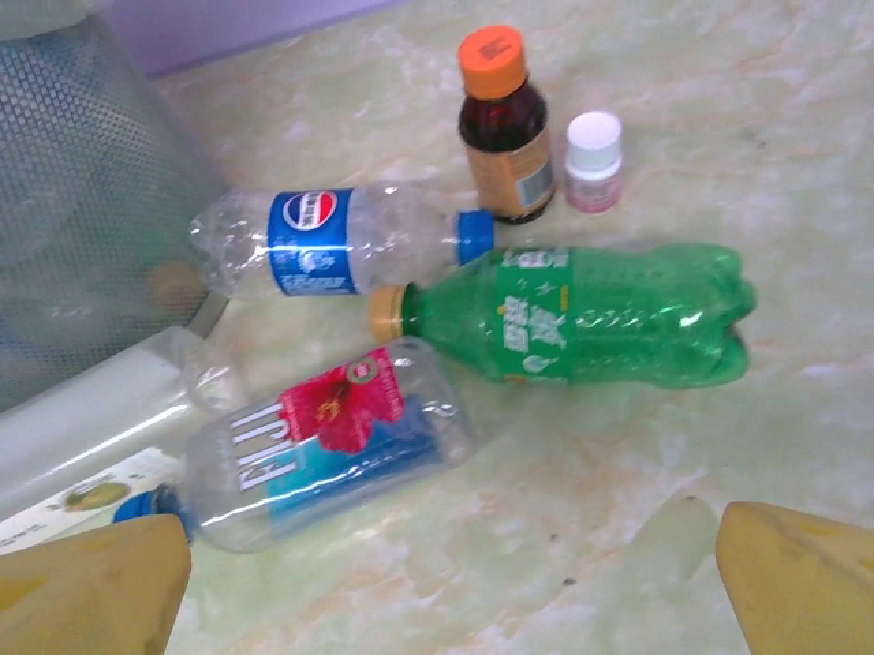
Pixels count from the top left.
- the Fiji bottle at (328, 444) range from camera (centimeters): 21
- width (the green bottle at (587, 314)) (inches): 2
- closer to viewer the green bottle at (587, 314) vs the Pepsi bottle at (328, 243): green bottle
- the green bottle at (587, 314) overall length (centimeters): 14
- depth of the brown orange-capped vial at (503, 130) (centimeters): 25
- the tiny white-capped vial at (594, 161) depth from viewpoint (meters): 0.26
